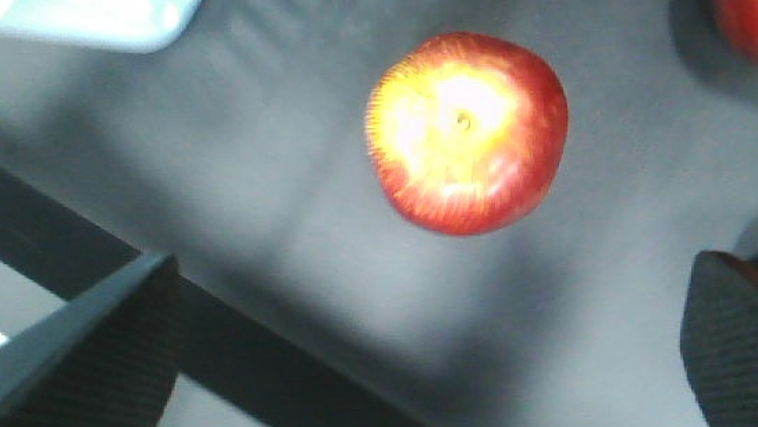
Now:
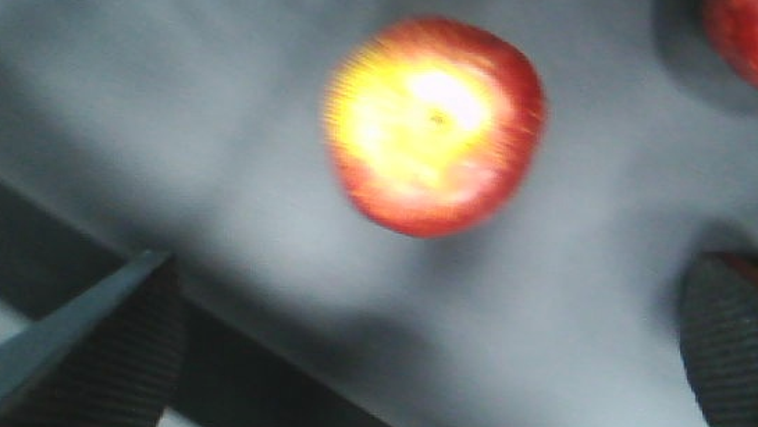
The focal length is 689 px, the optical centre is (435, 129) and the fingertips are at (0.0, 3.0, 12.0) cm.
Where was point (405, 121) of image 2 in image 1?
[435, 124]
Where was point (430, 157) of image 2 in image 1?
[460, 156]
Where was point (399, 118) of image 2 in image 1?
[429, 122]
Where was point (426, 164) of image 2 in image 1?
[457, 163]
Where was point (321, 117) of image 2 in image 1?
[365, 131]
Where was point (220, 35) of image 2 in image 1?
[271, 75]
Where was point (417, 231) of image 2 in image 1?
[456, 229]
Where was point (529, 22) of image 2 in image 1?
[549, 36]
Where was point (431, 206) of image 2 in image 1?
[465, 203]
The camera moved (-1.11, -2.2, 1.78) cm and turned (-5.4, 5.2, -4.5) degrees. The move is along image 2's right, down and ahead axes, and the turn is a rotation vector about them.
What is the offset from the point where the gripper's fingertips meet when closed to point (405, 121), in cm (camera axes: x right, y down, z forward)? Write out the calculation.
In image 1: (435, 124)
Lens distortion: small
Corrected for the turn = (435, 124) rotated by (5.4, -5.2, 4.5) degrees = (375, 56)
Shift in y = 56 - 121 = -65 px
Pixels from centre = 56 - 129 = -73 px
Depth = (focal length × move down - pixels from centre × move ahead) / shift = (689 × (-2.2) - (-73) × 1.78) / (-65) = (-1515.8 - (-129.94)) / (-65) = -1385.86 / (-65) = 21.3 cm
Right of the camera = (x - centre x) × depth / focal length = (405 - 435) × 21.3 / 689 = -0.9 cm
Down from the camera = (y - centre y) × depth / focal length = (121 - 129) × 21.3 / 689 = -0.2 cm
Offset = (right, down, depth) - fingertips = (-0.9, -0.2, 21.3) - (0.0, 3.0, 12.0) = (-0.9, -3.2, 9.3) cm
Between the fingers? no
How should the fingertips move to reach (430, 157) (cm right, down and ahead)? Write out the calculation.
In image 1: (460, 156)
Lens distortion: small
Corrected for the turn = (460, 156) rotated by (5.4, -5.2, 4.5) degrees = (398, 90)
Shift in y = 90 - 157 = -67 px
Pixels from centre = 90 - 129 = -39 px
Depth = (focal length × move down - pixels from centre × move ahead) / shift = (689 × (-2.2) - (-39) × 1.78) / (-67) = (-1515.8 - (-69.42)) / (-67) = -1446.38 / (-67) = 21.6 cm
Right of the camera = (x - centre x) × depth / focal length = (430 - 435) × 21.6 / 689 = -0.2 cm
Down from the camera = (y - centre y) × depth / focal length = (157 - 129) × 21.6 / 689 = 0.9 cm
Offset = (right, down, depth) - fingertips = (-0.2, 0.9, 21.6) - (0.0, 3.0, 12.0) = (-0.2, -2.1, 9.6) cm
Between the fingers? no
